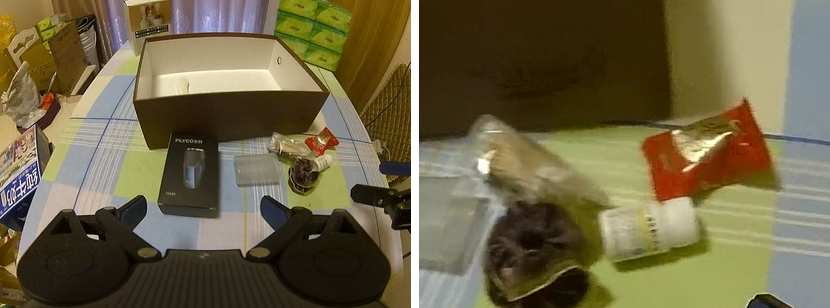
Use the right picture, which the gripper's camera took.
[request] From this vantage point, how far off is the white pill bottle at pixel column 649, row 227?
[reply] 10.1 inches.
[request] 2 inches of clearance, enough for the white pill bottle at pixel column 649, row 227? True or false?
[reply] True.
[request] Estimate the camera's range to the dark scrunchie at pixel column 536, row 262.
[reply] 9.6 inches.
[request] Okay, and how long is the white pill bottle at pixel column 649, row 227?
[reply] 2.0 inches.
